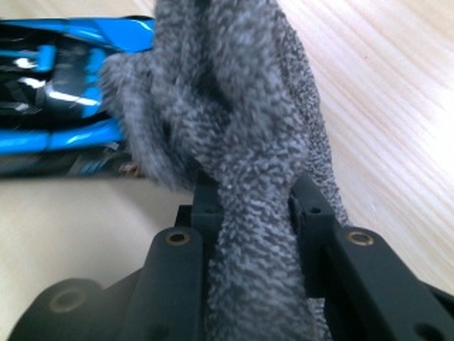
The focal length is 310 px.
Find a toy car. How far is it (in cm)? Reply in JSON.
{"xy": [16, 122], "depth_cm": 10.5}
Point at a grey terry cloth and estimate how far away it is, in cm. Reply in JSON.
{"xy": [210, 97], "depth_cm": 8.5}
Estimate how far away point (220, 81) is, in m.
0.081
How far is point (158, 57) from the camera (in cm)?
8.5
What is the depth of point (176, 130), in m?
0.086
